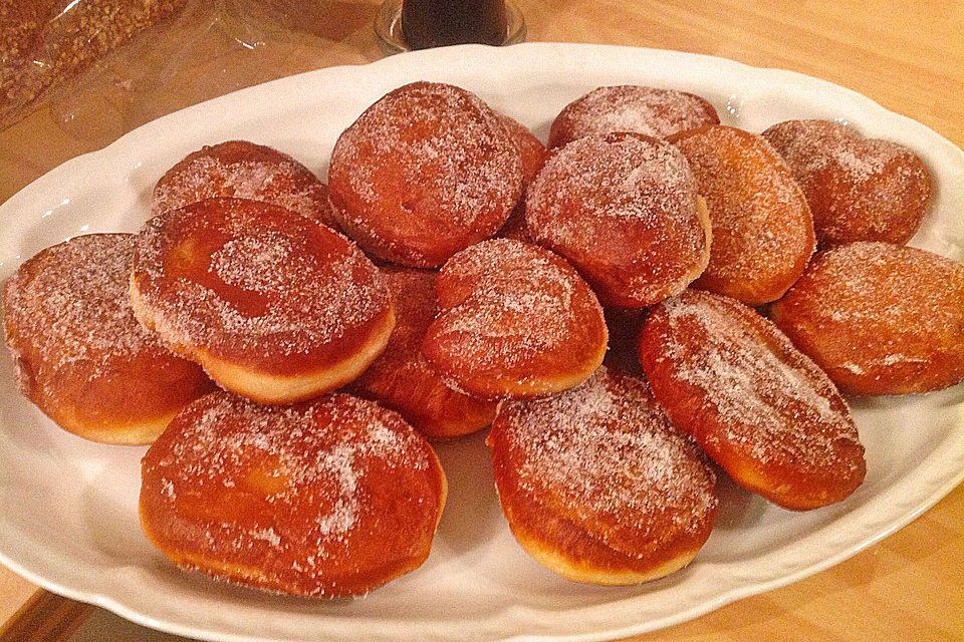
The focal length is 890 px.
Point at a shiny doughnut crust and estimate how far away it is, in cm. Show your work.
Location: (293, 494)
Edge pixels: (143, 485), (444, 503)
Apparent size = sqrt((444 - 143)**2 + (503 - 485)**2) = 302 px
Actual size ~ 9.2 cm
Distance from the camera = focal length * actual size / apparent size = 890 * 9.2 / 302 = 27.1 cm
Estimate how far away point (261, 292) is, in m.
0.275
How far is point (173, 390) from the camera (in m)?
0.293
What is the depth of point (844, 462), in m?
0.281
